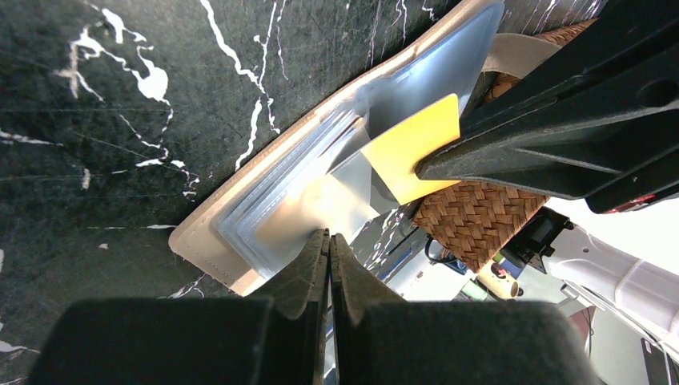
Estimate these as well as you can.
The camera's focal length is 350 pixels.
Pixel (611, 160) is 7.9cm above the table.
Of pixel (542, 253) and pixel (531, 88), pixel (531, 88) is lower.
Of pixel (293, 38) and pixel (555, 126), pixel (555, 126) is higher.
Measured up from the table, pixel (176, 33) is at 0.0cm.
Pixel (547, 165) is 6.3cm above the table.
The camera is 6.2cm above the table.
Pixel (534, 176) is 6.1cm above the table.
